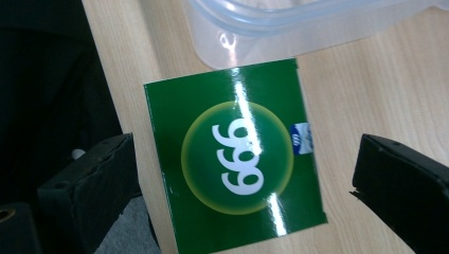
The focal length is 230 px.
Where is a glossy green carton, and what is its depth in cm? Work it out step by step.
Location: (233, 137)
Edge pixels: (162, 171), (312, 141)
Size in pixels = sqrt((312 - 162)^2 + (171 - 141)^2) = 153 px
Physical size ≈ 7.4 cm
Distance = focal length * physical size / size in pixels = 230 * 7.4 / 153 = 11.1 cm
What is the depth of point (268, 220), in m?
0.112
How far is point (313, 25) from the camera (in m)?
0.195
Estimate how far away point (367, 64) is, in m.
0.210
